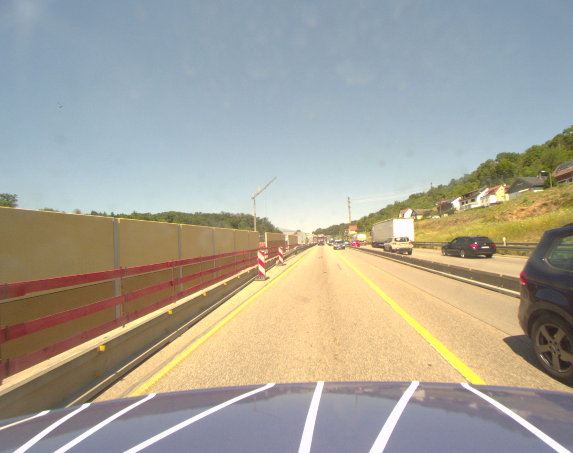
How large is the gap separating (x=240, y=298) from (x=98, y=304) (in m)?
6.00

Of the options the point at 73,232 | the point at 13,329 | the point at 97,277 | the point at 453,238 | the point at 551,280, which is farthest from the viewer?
the point at 453,238

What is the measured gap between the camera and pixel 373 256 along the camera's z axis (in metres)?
24.1

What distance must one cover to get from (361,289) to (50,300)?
7.25 m

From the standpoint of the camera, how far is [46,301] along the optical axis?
4105 mm

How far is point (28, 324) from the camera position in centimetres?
866

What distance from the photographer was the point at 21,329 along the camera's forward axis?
332 inches

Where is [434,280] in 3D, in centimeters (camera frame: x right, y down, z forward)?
(556, 200, 967)

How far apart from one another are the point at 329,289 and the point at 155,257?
950 centimetres

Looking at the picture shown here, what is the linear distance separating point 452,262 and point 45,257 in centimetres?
1845

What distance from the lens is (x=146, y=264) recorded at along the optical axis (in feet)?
45.4

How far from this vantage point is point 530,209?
42.3m

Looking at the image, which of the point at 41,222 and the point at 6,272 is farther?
the point at 41,222

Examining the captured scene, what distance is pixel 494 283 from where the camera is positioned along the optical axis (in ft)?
11.4

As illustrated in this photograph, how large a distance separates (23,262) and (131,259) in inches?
170

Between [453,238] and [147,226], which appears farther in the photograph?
[453,238]

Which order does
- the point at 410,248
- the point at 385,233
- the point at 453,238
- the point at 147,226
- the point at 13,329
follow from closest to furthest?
the point at 13,329, the point at 147,226, the point at 410,248, the point at 453,238, the point at 385,233

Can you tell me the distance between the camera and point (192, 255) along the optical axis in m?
18.4

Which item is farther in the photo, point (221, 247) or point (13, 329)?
point (221, 247)

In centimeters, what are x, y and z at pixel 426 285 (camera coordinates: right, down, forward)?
(476, 198, 875)

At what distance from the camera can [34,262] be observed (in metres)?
9.00

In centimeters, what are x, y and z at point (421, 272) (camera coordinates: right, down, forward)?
(635, 213, 1223)

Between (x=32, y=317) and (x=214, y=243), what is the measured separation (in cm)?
1351
